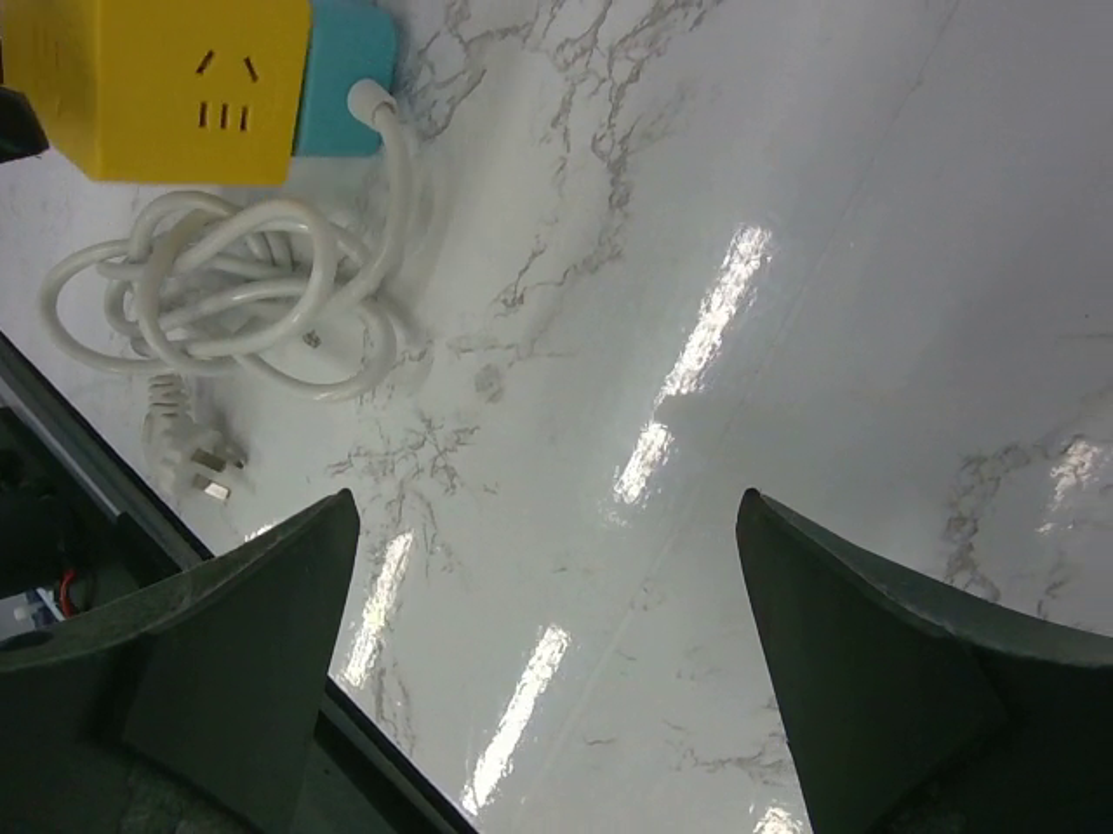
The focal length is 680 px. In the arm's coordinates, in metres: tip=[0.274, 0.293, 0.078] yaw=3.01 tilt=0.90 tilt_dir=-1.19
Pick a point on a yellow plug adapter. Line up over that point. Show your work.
Yellow plug adapter: at (164, 91)
Spot straight below the gripper: (662, 466)
Offset right in the image ≈ -0.113 m
Offset up in the image ≈ 0.106 m
Image right, in the arm's axes = (cos(yaw), sin(yaw)) = (cos(3.01), sin(3.01)) = (-0.991, 0.131)
Image up, in the arm's axes = (-sin(yaw), cos(yaw)) = (-0.131, -0.991)
Move = offset right × image right + offset up × image up = -0.113 × (-0.991, 0.131) + 0.106 × (-0.131, -0.991) = (0.098, -0.120) m
Goal = tip + move = (0.274, 0.293) + (0.098, -0.120) = (0.372, 0.173) m
Length of the move = √(0.098² + (-0.120)²) = 0.155 m
Already lined up (within 0.02 m)? 0.155 ≥ 0.02, so no
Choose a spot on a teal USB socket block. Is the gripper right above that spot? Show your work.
Teal USB socket block: at (353, 39)
Spot straight below the gripper: (662, 466)
Offset right in the image ≈ -0.095 m
Offset up in the image ≈ 0.135 m
Image right, in the arm's axes = (cos(yaw), sin(yaw)) = (cos(3.01), sin(3.01)) = (-0.991, 0.131)
Image up, in the arm's axes = (-sin(yaw), cos(yaw)) = (-0.131, -0.991)
Move = offset right × image right + offset up × image up = -0.095 × (-0.991, 0.131) + 0.135 × (-0.131, -0.991) = (0.076, -0.146) m
Goal = tip + move = (0.274, 0.293) + (0.076, -0.146) = (0.350, 0.147) m
Length of the move = √(0.076² + (-0.146)²) = 0.165 m
Lined up (within 0.02 m)? 0.165 ≥ 0.02, so no
